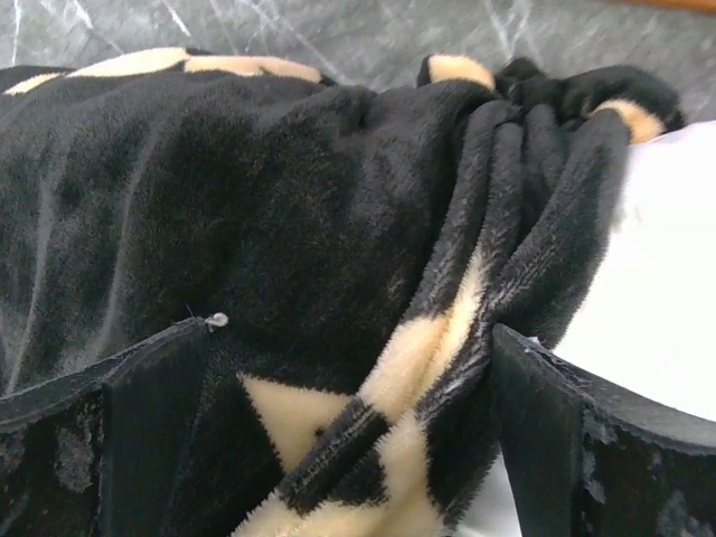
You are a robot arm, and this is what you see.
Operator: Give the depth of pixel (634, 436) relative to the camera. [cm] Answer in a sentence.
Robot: From where the picture was taken, pixel (634, 436) is about 6.5 centimeters away.
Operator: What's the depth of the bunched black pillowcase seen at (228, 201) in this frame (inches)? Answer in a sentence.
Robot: Looking through the camera, the bunched black pillowcase seen at (228, 201) is about 6.2 inches away.
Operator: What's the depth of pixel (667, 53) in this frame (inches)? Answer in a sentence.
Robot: Looking through the camera, pixel (667, 53) is about 14.6 inches away.
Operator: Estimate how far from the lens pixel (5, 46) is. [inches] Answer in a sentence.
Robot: Along the camera's viewing axis, pixel (5, 46) is 15.1 inches out.
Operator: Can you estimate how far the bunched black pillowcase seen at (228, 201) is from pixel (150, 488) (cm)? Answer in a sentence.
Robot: Between pixel (150, 488) and the bunched black pillowcase seen at (228, 201), the distance is 8.7 centimeters.
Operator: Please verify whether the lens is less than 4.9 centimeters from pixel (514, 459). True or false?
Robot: False.
